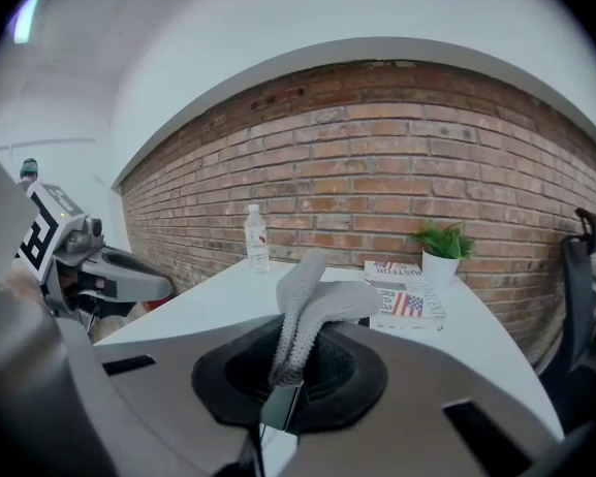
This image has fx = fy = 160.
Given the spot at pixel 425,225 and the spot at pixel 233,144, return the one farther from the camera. the spot at pixel 233,144
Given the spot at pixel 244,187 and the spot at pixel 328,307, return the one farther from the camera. the spot at pixel 244,187
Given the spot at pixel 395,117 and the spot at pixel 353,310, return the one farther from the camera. the spot at pixel 395,117
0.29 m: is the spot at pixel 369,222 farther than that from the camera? yep
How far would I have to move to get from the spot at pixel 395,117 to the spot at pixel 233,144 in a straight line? 0.600 m
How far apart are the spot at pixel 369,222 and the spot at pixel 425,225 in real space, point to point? 0.175 m
